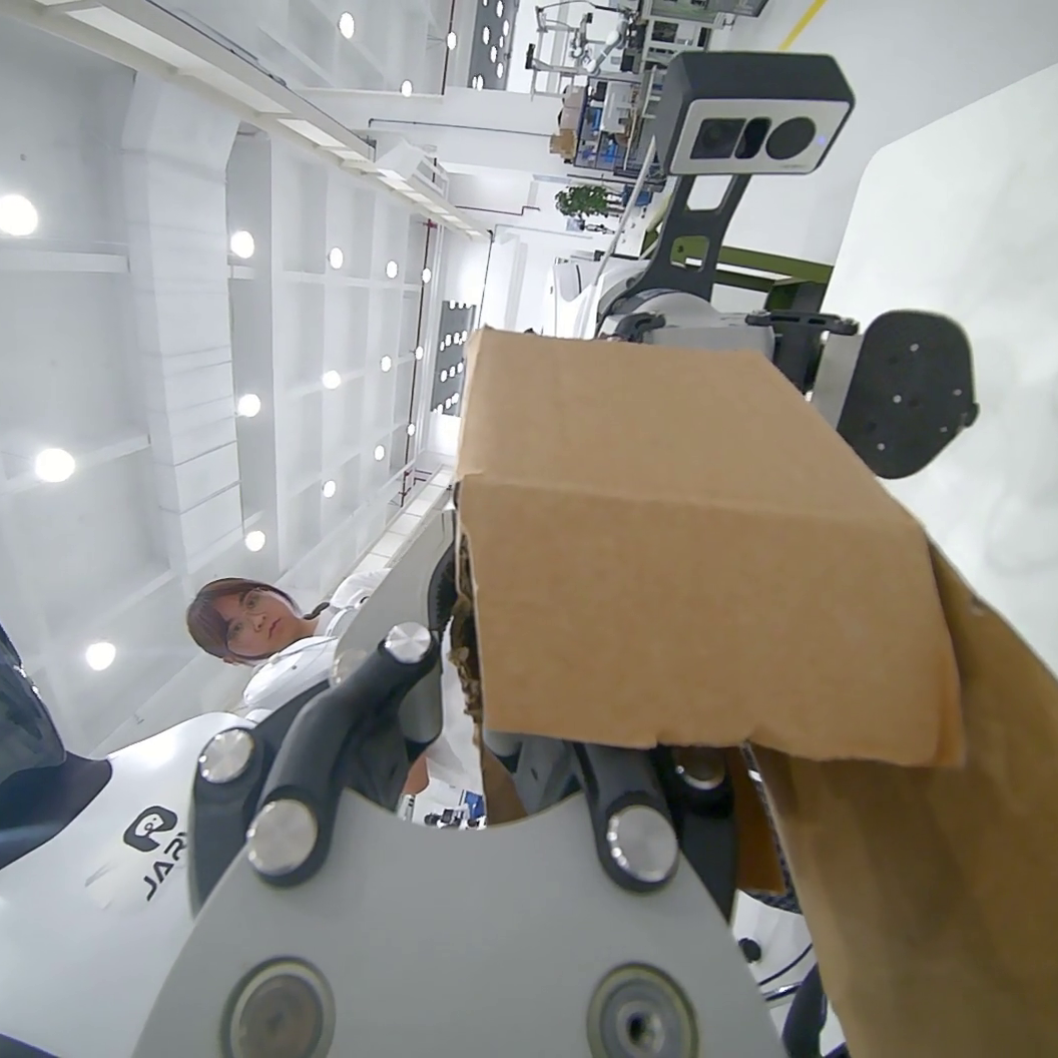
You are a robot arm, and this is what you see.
is the cardboard at (691, 567) over 50 mm wide Answer: yes
Tell me how far into the scene the cardboard at (691, 567) sits, measured from the camera. In mm, please. Tell me briefly. Answer: Looks like 69 mm.
